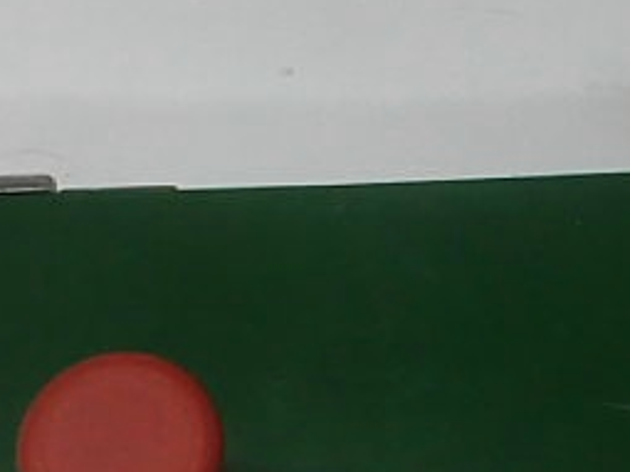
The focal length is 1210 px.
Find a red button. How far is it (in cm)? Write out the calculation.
Pixel: (122, 433)
Opposite edges: (18, 450), (221, 450)
Apparent size = 221 - 18 = 203 px
True size ≈ 4.0 cm
Depth = focal length * true size / apparent size = 1210 * 4.0 / 203 = 23.8 cm
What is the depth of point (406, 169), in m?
0.41
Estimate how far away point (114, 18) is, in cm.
43.5
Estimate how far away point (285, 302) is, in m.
0.32
